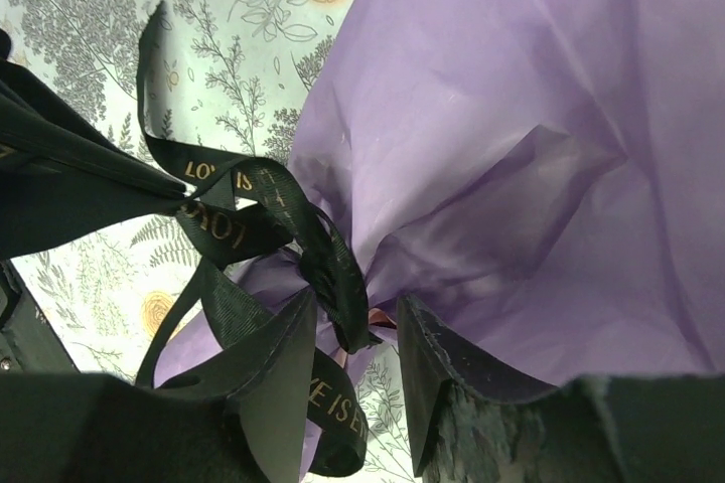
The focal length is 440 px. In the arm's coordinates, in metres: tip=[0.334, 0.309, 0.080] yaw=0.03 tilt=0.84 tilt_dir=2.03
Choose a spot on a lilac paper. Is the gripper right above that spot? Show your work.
Lilac paper: pixel (537, 161)
Spot straight below the gripper: (368, 293)
Gap right in the image ≈ 0.055 m
Gap up in the image ≈ 0.045 m
Image right, in the arm's axes = (cos(yaw), sin(yaw)) = (cos(0.03), sin(0.03)) = (1.000, 0.030)
Image up, in the arm's axes = (-sin(yaw), cos(yaw)) = (-0.030, 1.000)
Move = gap right × image right + gap up × image up = 0.055 × (1.000, 0.030) + 0.045 × (-0.030, 1.000) = (0.054, 0.047) m
New position = tip + move = (0.334, 0.309) + (0.054, 0.047) = (0.388, 0.356) m
Distance to move = √(0.054² + 0.047²) = 0.072 m
Lined up (within 0.02 m)? 0.072 ≥ 0.02, so no
